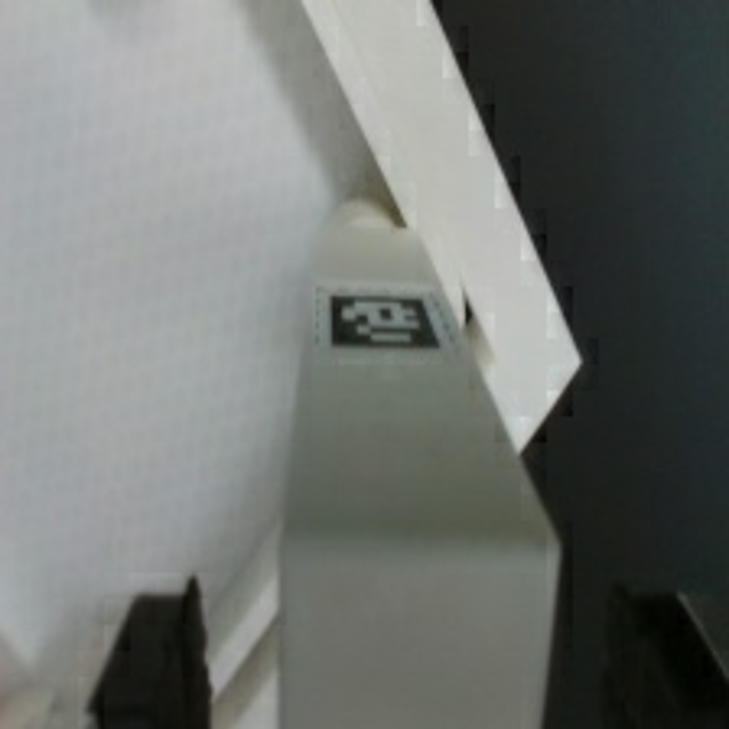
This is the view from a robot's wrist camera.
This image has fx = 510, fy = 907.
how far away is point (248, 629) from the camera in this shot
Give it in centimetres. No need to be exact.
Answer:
About 17 cm.
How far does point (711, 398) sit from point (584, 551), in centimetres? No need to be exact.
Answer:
Best guess: 6 cm.
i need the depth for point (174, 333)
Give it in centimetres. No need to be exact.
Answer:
It's about 18 cm away.
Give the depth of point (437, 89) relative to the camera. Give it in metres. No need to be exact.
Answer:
Somewhere near 0.14 m.
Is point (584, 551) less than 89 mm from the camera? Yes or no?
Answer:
No.
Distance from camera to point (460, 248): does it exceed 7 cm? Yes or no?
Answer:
Yes.
